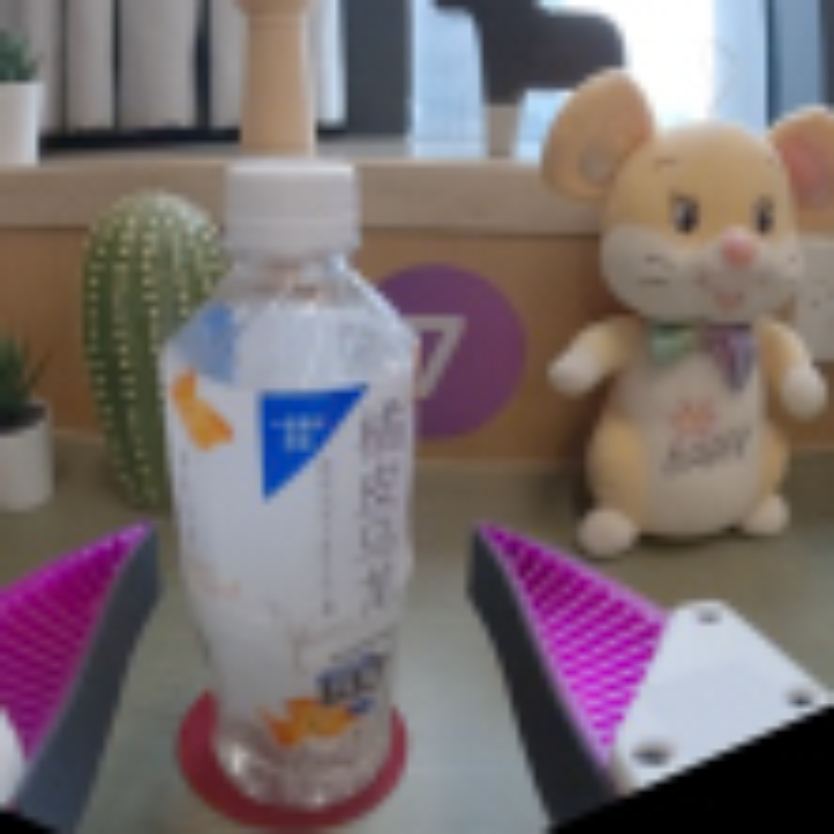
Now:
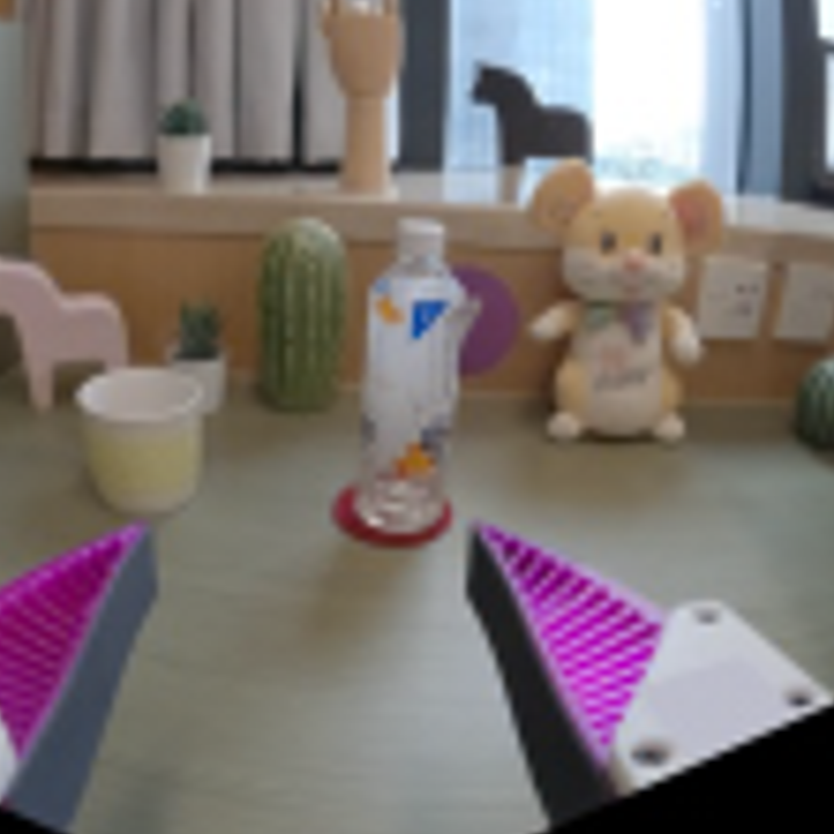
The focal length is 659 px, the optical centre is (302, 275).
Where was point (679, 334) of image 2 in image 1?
[794, 368]
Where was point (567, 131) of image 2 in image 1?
[587, 40]
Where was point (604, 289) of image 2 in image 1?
[683, 299]
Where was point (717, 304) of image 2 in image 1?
[820, 312]
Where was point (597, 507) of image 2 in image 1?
hidden
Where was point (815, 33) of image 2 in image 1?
out of view
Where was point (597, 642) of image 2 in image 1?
on the gripper
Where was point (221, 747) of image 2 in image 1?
out of view
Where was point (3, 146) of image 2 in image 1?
out of view
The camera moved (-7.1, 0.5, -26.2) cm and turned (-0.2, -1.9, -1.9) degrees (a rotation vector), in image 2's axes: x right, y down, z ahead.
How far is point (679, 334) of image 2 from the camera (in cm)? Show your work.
In image 1: (794, 368)
Lens distortion: too large to triangulate
Estimated depth ≈ 54.2 cm
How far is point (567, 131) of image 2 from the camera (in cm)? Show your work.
In image 1: (587, 40)
Lens distortion: too large to triangulate
Estimated depth ≈ 65.6 cm
